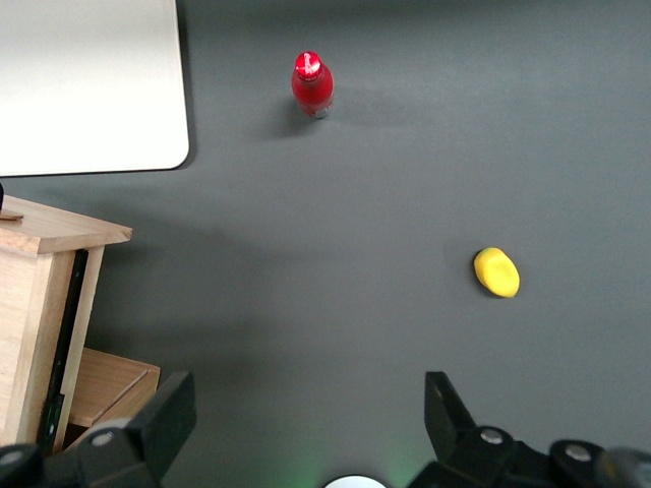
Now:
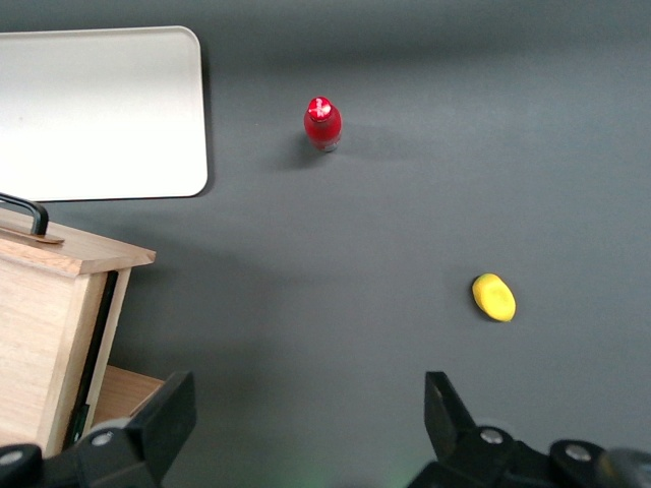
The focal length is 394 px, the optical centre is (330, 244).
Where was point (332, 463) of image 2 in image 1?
[328, 444]
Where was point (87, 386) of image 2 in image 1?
[61, 375]
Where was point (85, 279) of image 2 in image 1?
[49, 258]
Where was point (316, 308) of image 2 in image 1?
[310, 286]
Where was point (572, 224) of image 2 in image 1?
[580, 193]
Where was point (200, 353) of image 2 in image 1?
[188, 335]
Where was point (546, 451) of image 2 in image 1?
on the gripper
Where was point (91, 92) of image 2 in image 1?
[56, 53]
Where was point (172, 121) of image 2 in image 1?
[148, 86]
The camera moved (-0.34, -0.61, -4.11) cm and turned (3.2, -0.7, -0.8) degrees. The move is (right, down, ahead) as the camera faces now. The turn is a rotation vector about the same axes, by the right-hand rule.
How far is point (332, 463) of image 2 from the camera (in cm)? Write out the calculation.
In image 1: (328, 444)
Lens distortion: small
Corrected for the turn = (328, 444) rotated by (-3.2, 0.7, 0.8) degrees = (330, 472)
Shift in y = 472 - 463 = 9 px, too small to triangulate
Estimated depth ≈ 70.5 cm
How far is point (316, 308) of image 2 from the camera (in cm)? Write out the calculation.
In image 1: (310, 286)
Lens distortion: small
Corrected for the turn = (310, 286) rotated by (-3.2, 0.7, 0.8) degrees = (314, 308)
Shift in x = 314 - 316 = -2 px, too small to triangulate
Estimated depth ≈ 67.8 cm
